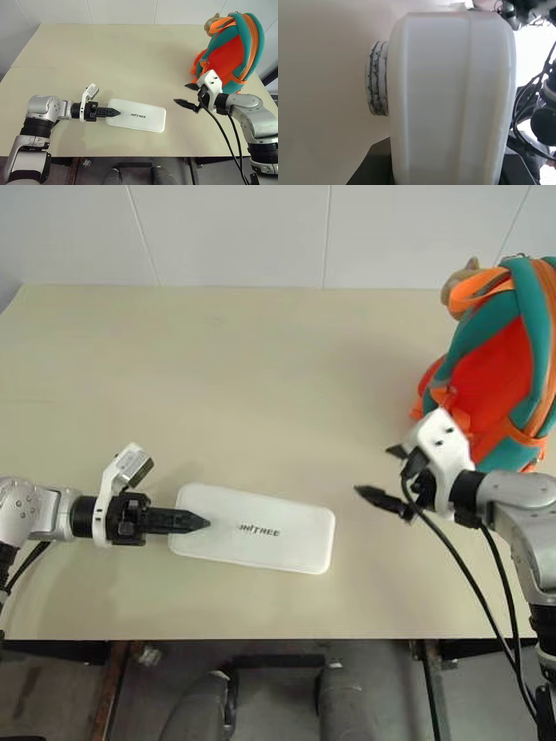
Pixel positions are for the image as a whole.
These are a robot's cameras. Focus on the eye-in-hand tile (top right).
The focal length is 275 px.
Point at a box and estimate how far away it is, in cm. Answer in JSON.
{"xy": [451, 131], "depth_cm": 5.8}
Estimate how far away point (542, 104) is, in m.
0.403
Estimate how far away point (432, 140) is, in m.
0.059
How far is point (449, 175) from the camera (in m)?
0.061
